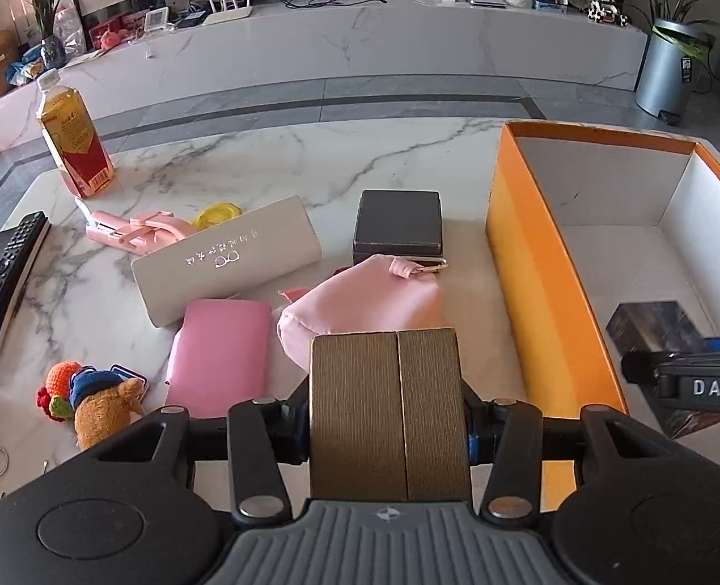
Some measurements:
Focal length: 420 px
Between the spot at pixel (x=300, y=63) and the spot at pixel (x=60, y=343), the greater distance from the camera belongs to the spot at pixel (x=300, y=63).
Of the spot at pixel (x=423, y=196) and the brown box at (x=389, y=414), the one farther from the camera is the spot at pixel (x=423, y=196).
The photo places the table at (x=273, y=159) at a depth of 19.2 inches.
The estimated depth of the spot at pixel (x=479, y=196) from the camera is 16.6 inches.
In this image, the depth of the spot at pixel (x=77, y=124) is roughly 16.2 inches.
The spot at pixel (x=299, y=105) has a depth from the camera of 56.0 inches.
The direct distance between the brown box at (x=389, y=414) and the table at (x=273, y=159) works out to 17.4 inches.
